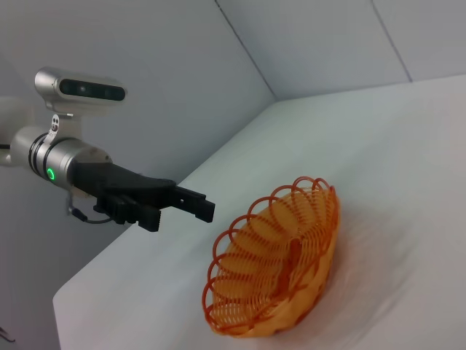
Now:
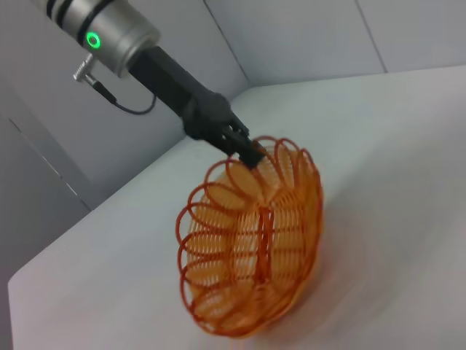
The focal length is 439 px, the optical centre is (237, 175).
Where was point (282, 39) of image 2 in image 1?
[305, 53]
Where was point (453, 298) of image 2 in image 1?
out of view
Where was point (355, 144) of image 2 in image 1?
[382, 153]
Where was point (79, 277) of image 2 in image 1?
[120, 290]
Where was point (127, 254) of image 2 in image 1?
[165, 267]
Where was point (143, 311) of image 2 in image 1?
[184, 320]
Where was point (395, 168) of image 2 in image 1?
[423, 174]
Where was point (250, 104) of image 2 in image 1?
[276, 117]
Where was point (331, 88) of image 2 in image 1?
[356, 99]
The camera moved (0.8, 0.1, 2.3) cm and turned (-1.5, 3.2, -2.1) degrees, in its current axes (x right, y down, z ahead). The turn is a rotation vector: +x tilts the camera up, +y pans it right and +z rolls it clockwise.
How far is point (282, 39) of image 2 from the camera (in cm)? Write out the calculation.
Same point in image 1: (305, 53)
Lens distortion: small
Without the rotation = (305, 53) rotated by (1.5, -3.2, 2.1) degrees = (285, 44)
Disparity in y = 44 − 39 = 5 px, too small to triangulate
Depth by eye ≈ 76.7 cm
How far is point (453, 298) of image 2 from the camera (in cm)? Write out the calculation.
Same point in image 1: out of view, so can't triangulate
Depth by eye ≈ 27.8 cm
